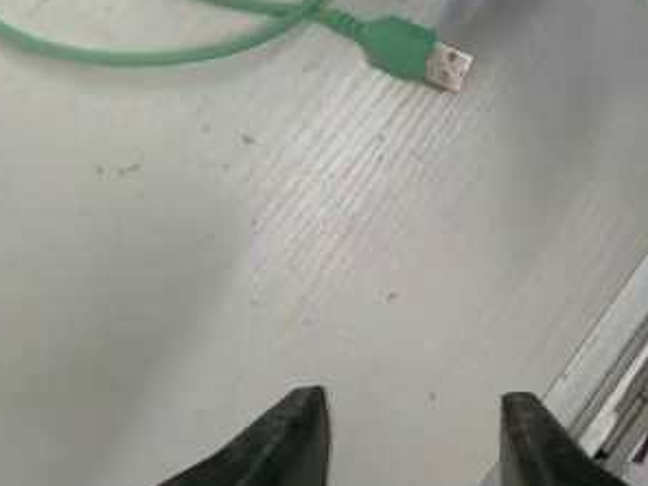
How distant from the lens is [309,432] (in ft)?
0.43

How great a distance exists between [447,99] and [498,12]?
0.103 ft

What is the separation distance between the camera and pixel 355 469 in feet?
0.92

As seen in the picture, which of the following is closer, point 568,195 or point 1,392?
point 1,392

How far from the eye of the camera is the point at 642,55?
28.2cm

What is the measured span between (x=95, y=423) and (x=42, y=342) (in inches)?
1.11

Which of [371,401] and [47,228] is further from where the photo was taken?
[371,401]

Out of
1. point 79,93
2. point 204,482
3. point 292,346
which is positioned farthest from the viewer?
point 292,346

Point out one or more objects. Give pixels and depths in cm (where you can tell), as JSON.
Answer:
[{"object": "plug", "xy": [417, 55], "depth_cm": 25.9}, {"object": "cable", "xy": [325, 14]}]

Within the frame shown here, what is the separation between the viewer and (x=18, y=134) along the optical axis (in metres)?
0.24

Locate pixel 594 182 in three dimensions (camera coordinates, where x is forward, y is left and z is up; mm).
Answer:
(285, -92, 21)

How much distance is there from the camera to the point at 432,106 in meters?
0.27

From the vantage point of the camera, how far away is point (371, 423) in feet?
0.92

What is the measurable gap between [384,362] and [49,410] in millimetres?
100

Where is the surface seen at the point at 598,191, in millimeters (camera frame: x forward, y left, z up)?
(286, -94, 18)

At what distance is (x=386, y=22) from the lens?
0.840 ft

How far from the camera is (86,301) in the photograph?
25.2cm

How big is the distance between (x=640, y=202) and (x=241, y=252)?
13.9 centimetres
